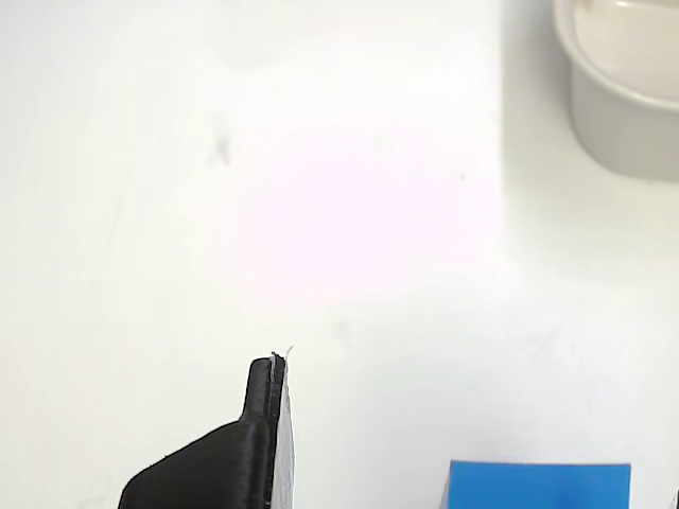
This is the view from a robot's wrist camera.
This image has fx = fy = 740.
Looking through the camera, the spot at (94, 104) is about 45.1 cm away.
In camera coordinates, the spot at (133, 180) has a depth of 42.1 cm.
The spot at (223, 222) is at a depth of 40.3 cm.
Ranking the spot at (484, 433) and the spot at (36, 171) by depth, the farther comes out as the spot at (36, 171).
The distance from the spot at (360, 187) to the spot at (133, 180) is 13.8 cm.
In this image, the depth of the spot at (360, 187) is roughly 40.6 cm.
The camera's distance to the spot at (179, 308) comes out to 38.2 cm.
